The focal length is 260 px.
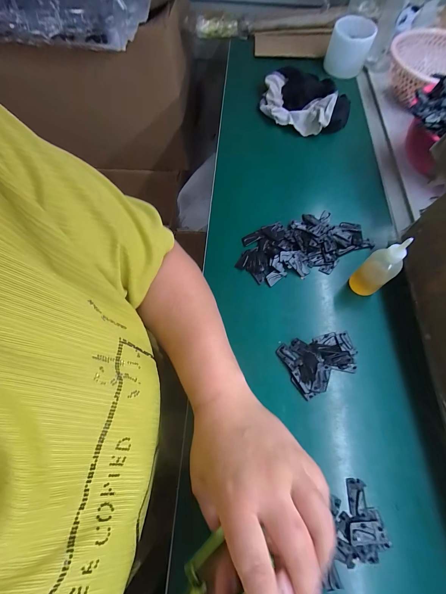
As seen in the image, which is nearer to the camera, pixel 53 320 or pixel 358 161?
pixel 53 320

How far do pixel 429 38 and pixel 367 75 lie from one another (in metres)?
0.106

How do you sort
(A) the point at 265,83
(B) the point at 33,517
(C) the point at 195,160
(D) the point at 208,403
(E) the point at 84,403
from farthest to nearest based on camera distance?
1. (C) the point at 195,160
2. (A) the point at 265,83
3. (D) the point at 208,403
4. (E) the point at 84,403
5. (B) the point at 33,517

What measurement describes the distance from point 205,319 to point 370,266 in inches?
8.76

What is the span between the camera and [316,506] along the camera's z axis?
0.580 ft

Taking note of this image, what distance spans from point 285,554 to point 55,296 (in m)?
0.218

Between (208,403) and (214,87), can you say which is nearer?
(208,403)

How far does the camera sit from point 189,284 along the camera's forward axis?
29.6cm

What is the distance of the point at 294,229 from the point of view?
16.11 inches

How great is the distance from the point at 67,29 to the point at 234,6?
22.17 inches

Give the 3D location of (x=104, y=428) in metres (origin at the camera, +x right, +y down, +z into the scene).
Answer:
(-0.086, 0.095, 0.189)

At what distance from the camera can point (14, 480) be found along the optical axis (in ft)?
0.457

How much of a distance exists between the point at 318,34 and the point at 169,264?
0.787 meters

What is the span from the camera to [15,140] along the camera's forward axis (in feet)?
0.514

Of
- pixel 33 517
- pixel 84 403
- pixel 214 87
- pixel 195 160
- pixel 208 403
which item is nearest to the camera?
pixel 33 517

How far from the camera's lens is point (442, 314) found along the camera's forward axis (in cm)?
33.4

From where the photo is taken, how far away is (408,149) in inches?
17.20

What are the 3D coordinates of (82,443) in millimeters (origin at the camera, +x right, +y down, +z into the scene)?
(-96, 100, 178)

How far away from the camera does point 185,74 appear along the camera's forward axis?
2.799ft

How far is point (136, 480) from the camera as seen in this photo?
200 millimetres

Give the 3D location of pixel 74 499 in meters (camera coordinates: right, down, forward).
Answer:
(-0.094, 0.129, 0.166)

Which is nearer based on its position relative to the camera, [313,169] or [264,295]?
[264,295]

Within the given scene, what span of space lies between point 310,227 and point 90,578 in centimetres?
43.2
